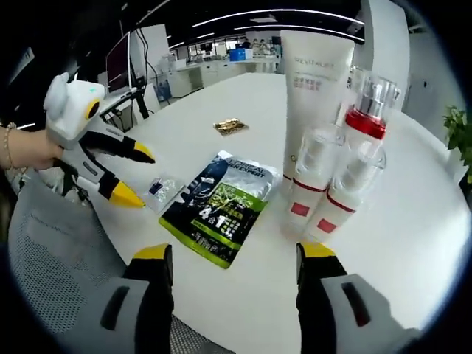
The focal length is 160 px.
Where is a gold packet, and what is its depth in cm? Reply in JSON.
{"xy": [231, 125], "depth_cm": 34.5}
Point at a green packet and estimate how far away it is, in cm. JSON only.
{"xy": [212, 217], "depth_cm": 18.0}
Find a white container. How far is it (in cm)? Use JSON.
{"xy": [321, 144], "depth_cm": 7.9}
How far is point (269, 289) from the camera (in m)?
0.117
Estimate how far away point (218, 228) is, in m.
0.170
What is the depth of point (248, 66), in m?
2.248
